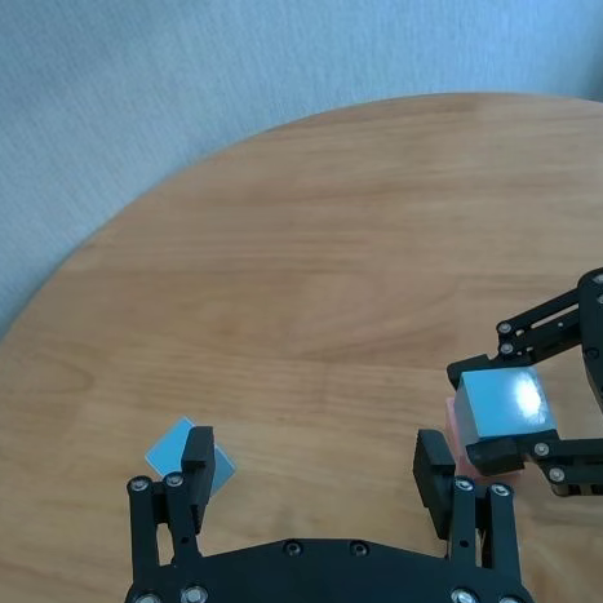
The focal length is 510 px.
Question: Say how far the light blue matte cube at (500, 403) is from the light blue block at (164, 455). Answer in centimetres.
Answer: 16.9

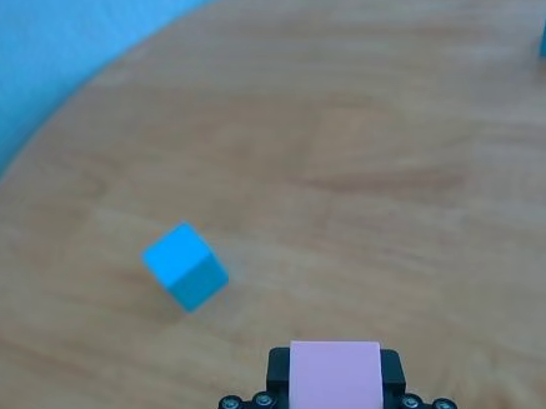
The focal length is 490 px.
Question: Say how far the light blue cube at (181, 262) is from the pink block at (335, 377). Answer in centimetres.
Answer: 13.5

